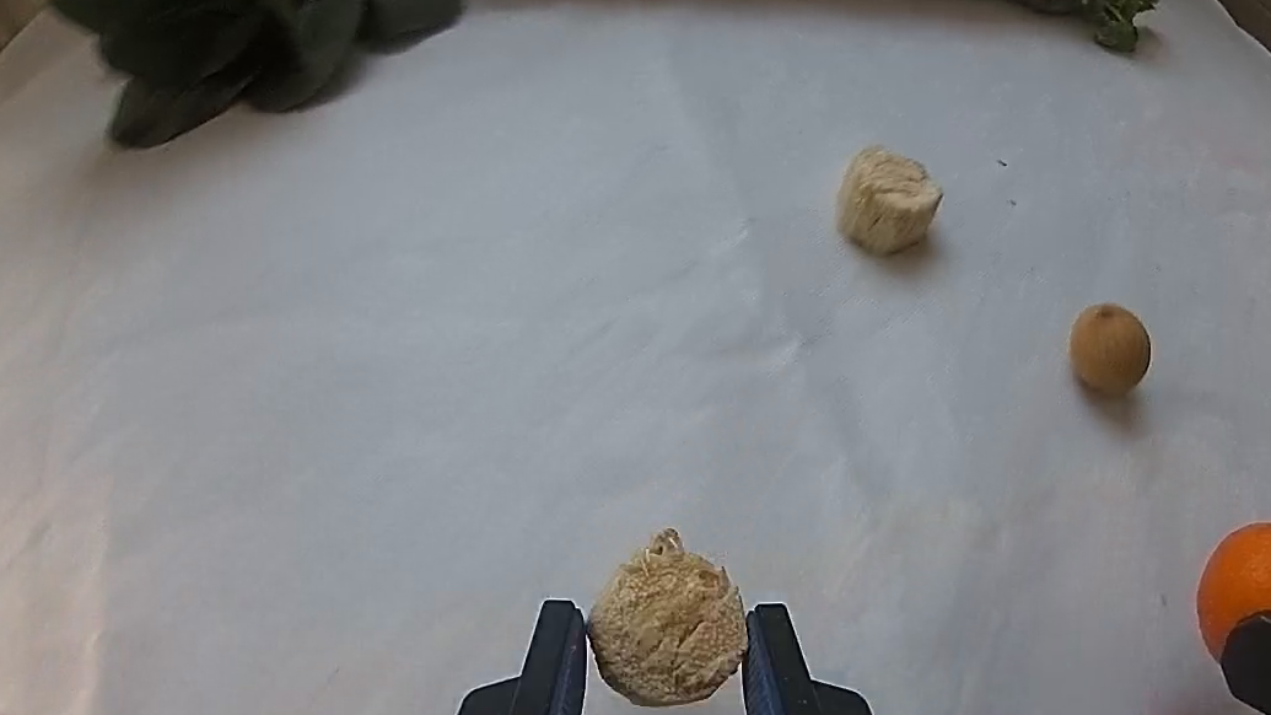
**where is the rough beige chunk at (669, 635) relative to the small brown round fruit at (1108, 347) in camera left/right, up/down, forward/back terms?**
left: 4.7 in, down: 2.2 in, back: 2.6 in

**I need to know whether the rough beige chunk is too wide for fingers that open to 2.3 in. Is it?**
no

